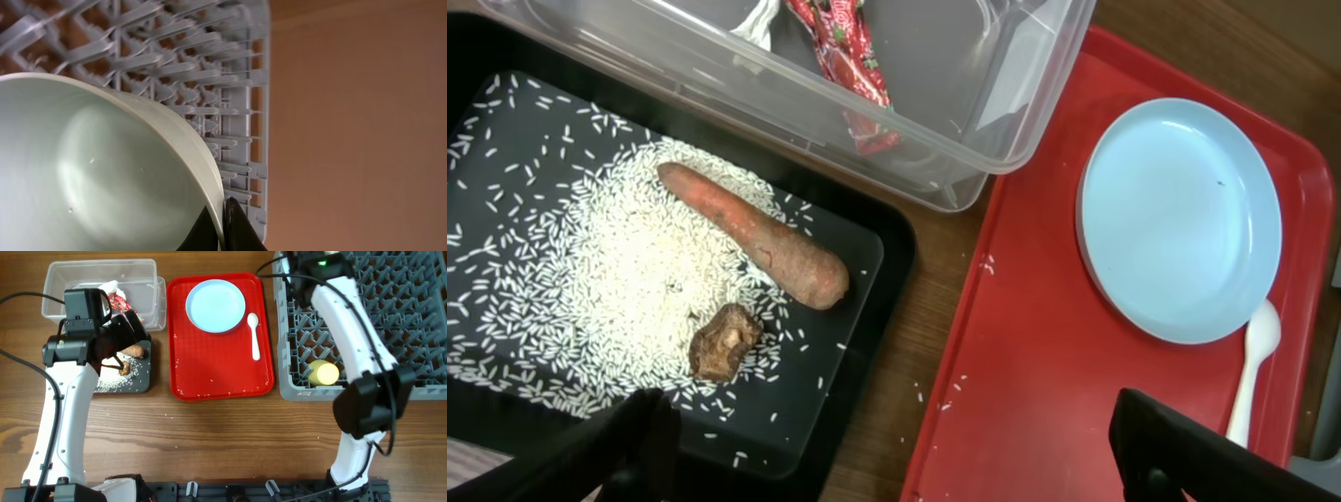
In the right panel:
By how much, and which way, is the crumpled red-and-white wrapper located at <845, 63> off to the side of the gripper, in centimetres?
3.1 centimetres left
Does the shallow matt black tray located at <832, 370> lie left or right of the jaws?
Left
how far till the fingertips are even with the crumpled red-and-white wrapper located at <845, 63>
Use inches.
9.5 inches
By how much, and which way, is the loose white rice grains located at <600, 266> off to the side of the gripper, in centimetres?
16.8 centimetres left
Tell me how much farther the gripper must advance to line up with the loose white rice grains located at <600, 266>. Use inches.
6.2 inches
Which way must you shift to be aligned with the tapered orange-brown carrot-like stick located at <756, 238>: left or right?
Left
